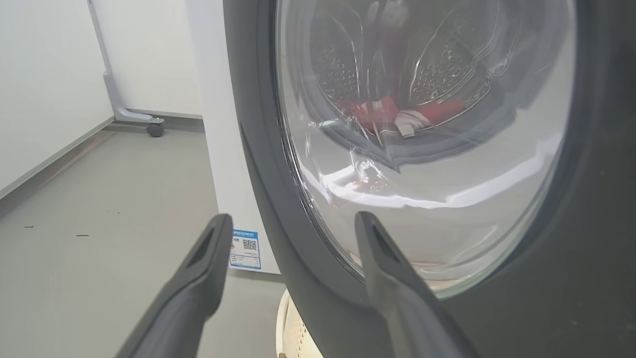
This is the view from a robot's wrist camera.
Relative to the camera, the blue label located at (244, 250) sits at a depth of 550 millimetres.
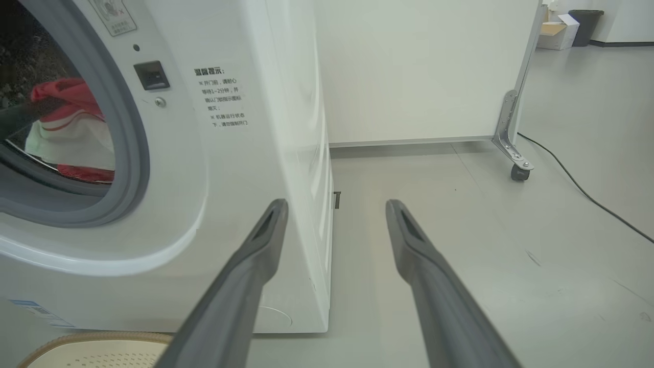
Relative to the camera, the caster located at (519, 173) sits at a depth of 703 millimetres.
